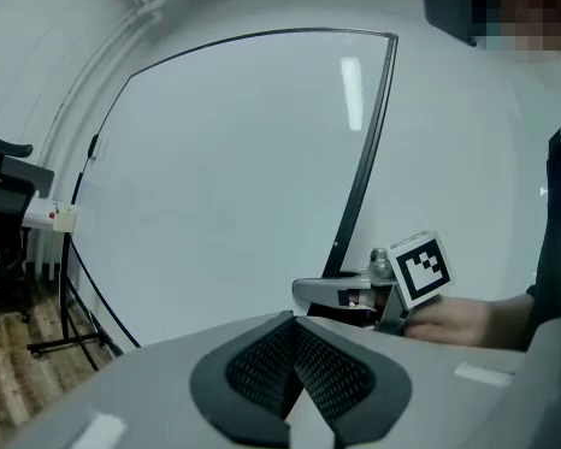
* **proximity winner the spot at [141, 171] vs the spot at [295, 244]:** the spot at [295, 244]
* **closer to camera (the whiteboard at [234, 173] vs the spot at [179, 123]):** the whiteboard at [234, 173]
